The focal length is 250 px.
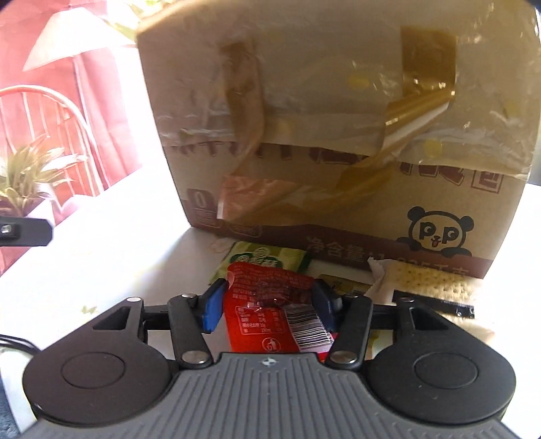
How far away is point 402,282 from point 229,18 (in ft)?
0.652

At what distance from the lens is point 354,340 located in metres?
0.063

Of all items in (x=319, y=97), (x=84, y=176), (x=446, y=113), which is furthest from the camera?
(x=84, y=176)

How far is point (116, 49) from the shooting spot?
0.392 m

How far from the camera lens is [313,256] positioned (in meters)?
0.203

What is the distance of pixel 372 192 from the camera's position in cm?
14.3

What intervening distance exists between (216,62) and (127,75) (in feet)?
1.597

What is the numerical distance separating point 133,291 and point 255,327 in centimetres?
15.1

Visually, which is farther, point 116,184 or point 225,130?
point 116,184

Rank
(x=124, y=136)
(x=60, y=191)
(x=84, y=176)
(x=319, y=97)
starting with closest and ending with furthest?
(x=319, y=97) → (x=60, y=191) → (x=84, y=176) → (x=124, y=136)

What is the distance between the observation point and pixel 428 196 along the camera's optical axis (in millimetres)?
128

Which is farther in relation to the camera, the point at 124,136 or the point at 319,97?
the point at 124,136

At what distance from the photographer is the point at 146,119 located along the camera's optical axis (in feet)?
1.748

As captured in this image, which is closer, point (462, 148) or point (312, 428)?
point (312, 428)

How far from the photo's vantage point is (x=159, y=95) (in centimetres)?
18.2

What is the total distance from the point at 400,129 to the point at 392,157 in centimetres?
2.8

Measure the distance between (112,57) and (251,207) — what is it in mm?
549

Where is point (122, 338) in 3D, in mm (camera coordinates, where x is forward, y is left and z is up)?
(56, 40, -32)

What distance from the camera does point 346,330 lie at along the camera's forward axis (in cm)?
6.8

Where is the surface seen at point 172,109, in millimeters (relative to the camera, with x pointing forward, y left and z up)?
(184, 80, 94)

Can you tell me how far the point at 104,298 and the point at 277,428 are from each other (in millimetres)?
232

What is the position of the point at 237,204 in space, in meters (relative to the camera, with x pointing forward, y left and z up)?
(0.158, 0.020, 0.012)

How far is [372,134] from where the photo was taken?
12.0 cm
